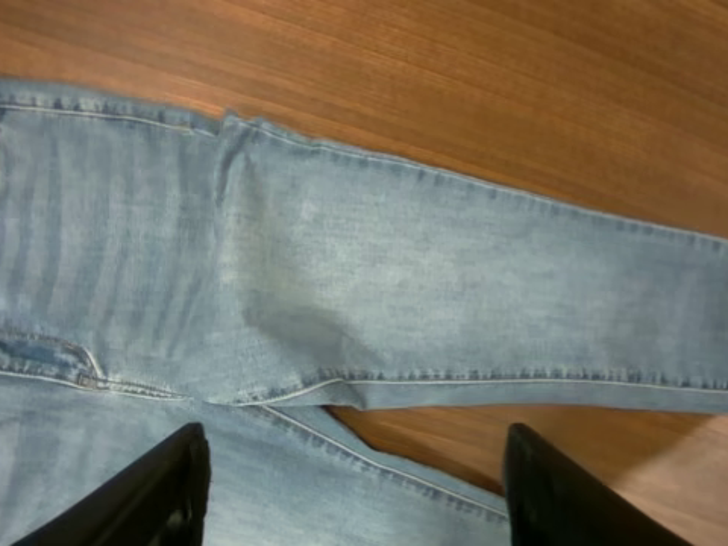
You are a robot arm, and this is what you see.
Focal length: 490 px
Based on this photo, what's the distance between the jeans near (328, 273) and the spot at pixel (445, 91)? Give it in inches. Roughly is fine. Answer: That's roughly 7 in.
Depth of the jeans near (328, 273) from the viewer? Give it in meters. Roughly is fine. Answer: Looks like 0.40 m.
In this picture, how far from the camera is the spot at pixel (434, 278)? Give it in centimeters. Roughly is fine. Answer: It's roughly 41 cm from the lens.
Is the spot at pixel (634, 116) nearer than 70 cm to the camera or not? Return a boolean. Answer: true
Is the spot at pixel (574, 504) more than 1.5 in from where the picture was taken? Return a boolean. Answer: true
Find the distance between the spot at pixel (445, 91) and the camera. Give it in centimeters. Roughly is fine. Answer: Around 42 cm.
